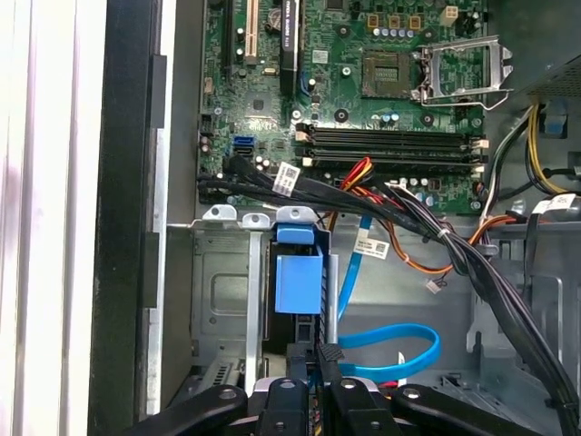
Q1. Is the camera closer to the spot at pixel x=457, y=391 than to the point near x=299, y=284?
A1. no

Q2. Please tell me the depth of the spot at pixel x=343, y=49 as seen from the camera. (Unit: metres)
A2. 0.311

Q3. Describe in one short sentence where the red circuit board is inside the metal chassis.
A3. The circuit board is green, not red, and it is at the top of the view inside the chassis.

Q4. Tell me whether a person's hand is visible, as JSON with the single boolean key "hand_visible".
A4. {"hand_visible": false}

Q5. How far off is the spot at pixel x=74, y=24 from whoever took this picture, in metres?
A5. 0.322

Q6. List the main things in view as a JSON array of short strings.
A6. ["green circuit board", "black memory slots", "metal socket bracket", "bundled black cables", "blue flat cable", "blue plastic part", "metal chassis", "black gripper"]

Q7. For this image, determine the depth of the motherboard near x=363, y=82. (Unit: metres)
A7. 0.310

